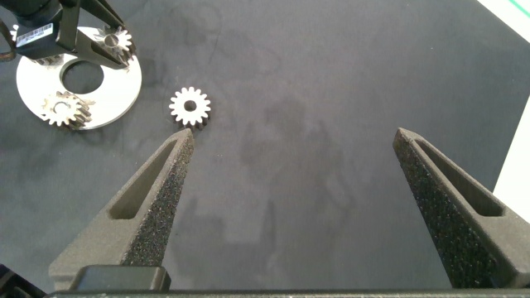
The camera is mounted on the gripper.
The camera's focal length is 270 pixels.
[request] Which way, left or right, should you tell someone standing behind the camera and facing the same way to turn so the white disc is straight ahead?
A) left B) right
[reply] A) left
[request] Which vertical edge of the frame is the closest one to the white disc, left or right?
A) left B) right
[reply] A) left
